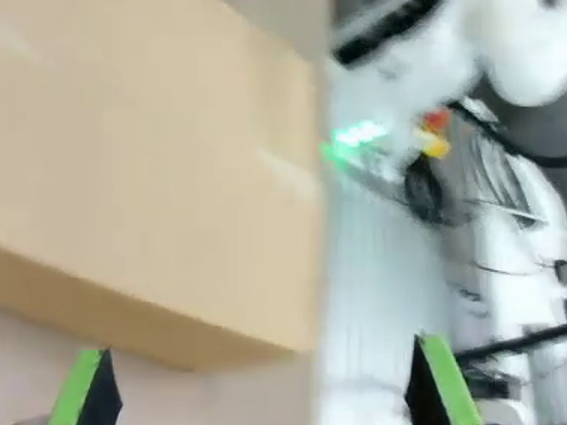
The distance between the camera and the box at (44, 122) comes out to 9.9 inches.
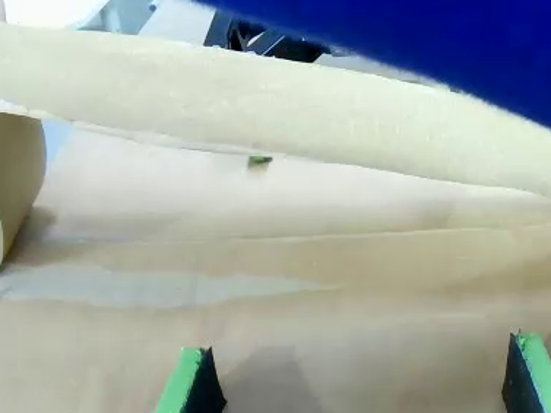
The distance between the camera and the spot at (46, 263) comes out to 13.8 inches.
